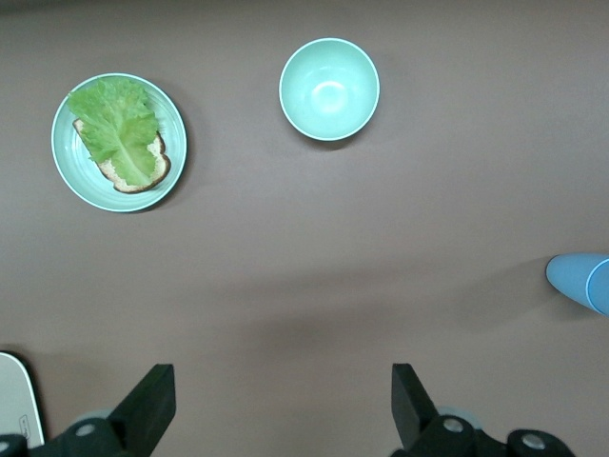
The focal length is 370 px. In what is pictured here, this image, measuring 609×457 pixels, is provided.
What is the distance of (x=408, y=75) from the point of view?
53.7 centimetres

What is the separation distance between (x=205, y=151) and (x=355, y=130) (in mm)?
226

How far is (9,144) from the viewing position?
0.559 meters

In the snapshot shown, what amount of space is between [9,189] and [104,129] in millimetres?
196

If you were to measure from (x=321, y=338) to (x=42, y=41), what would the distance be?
61.3 centimetres

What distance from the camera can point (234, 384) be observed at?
0.588 metres

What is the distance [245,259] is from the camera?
1.865 ft

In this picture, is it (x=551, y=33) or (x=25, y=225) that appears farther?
(x=25, y=225)

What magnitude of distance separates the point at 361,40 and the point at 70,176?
47.1 centimetres

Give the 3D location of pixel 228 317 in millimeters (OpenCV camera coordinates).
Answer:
(-123, 133, 578)

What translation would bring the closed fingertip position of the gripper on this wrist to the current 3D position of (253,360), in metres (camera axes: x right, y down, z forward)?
(-0.075, 0.140, 0.419)

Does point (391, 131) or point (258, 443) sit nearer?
point (391, 131)

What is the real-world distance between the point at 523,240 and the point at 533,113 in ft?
0.616

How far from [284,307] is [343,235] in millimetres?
144

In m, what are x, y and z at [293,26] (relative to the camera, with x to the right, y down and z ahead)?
(-0.020, -0.301, 0.534)

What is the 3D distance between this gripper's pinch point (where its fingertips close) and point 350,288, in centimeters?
41.3

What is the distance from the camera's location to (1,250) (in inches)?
22.65

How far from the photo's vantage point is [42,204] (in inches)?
22.33

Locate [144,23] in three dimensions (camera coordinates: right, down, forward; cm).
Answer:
(-24.1, -30.9, 53.9)

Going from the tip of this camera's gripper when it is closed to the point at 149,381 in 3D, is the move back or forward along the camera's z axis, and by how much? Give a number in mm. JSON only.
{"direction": "back", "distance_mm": 31}

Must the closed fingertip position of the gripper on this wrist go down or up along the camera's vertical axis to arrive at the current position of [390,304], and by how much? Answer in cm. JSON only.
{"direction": "down", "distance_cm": 4.8}

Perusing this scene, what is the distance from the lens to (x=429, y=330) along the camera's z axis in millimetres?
573

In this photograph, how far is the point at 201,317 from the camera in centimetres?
57.9

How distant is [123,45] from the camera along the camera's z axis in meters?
0.542
